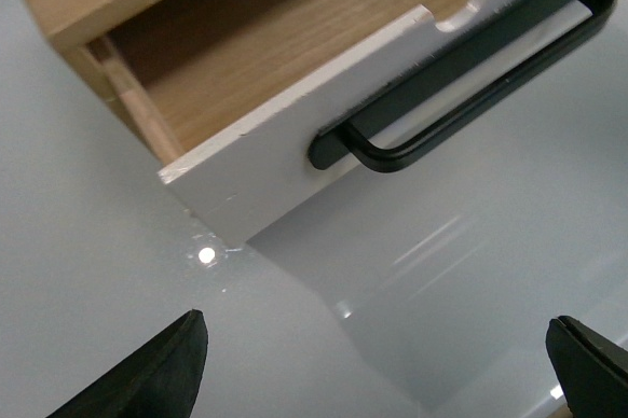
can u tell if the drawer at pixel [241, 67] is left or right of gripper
The answer is left.
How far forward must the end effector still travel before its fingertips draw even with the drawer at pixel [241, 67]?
219 mm from the fingertips.
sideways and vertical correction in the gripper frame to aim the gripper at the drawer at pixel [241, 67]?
Move 70 mm to the left and 26 mm up.
